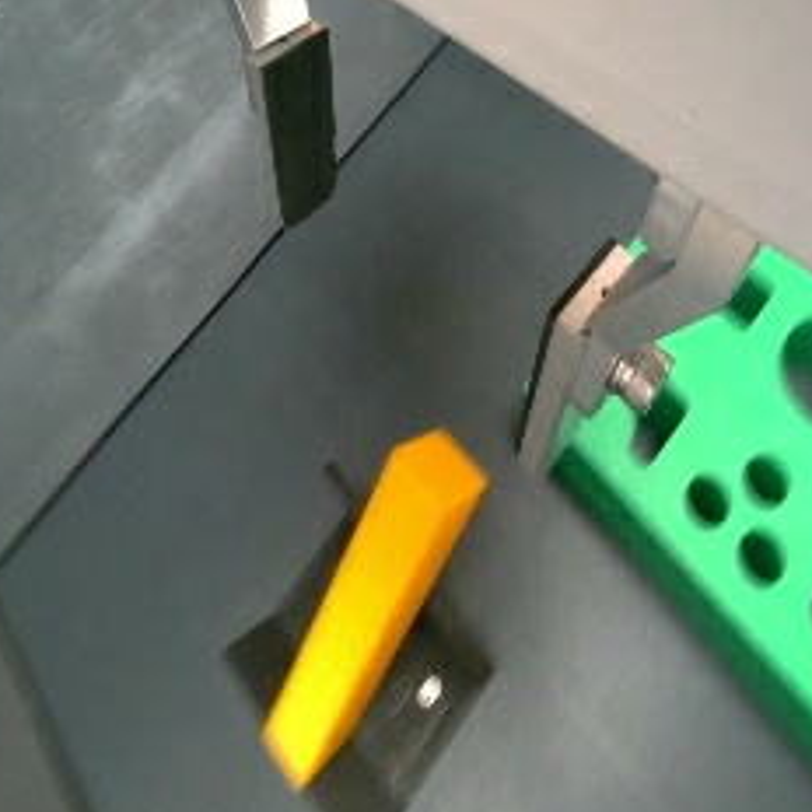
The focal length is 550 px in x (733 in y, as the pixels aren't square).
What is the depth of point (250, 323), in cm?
42.6
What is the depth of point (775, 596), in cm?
27.2
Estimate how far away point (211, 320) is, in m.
0.432
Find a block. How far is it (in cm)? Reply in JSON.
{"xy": [428, 488], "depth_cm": 23.2}
